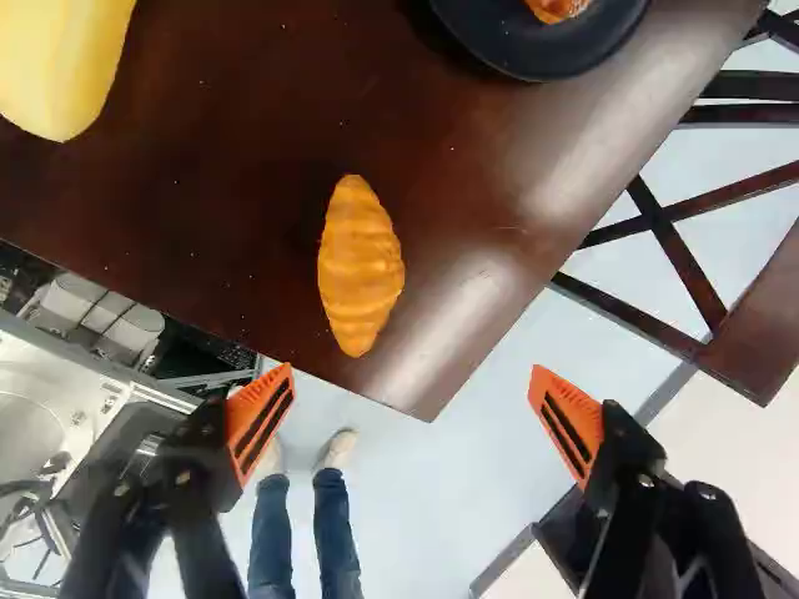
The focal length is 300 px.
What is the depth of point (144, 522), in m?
0.10
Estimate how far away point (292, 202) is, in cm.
21.8
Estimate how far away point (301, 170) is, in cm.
21.2
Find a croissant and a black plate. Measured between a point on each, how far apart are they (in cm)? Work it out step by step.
Croissant: pixel (361, 266), depth ≈ 21.1 cm
Black plate: pixel (507, 48), depth ≈ 21.8 cm
Gap in the image plane ≈ 19.6 cm
Depth gap = 21.8 - 21.1 = 0.7 cm
Total distance = √(gap in the image plane² + depth gap²) = √(19.6² + 0.7²) = 19.6 cm
